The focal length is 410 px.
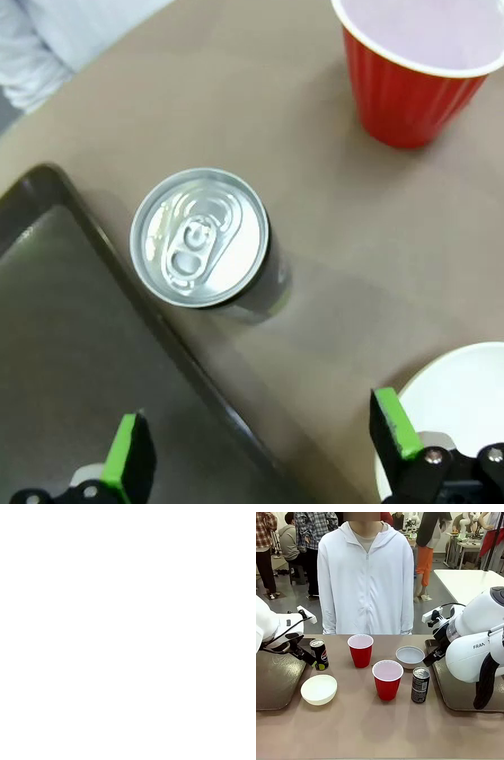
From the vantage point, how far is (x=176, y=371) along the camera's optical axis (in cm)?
23.2

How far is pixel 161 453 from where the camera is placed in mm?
226

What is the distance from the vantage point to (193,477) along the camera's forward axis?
0.221m

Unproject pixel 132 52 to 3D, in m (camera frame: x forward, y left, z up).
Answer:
(0.277, 0.090, 0.152)

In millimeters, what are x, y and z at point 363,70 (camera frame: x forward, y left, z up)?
(188, -57, 91)

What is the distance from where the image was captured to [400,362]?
0.774ft

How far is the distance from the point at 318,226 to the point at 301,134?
6.4cm

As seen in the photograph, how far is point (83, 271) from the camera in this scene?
0.809ft

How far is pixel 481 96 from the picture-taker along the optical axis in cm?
26.7

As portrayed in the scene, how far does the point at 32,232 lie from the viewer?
25.3 centimetres

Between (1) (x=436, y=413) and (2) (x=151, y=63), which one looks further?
(2) (x=151, y=63)

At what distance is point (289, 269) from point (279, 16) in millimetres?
196

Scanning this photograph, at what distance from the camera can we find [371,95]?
0.674 feet

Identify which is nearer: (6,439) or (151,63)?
(6,439)

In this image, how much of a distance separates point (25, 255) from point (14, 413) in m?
0.109

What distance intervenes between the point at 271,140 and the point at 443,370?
178mm

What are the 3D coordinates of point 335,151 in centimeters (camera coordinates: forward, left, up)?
(26.0, -5.5, 6.6)

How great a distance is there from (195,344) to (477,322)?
182 millimetres

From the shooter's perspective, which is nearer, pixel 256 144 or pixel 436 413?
pixel 436 413

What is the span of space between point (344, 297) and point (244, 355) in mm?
70

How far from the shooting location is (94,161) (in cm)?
26.2
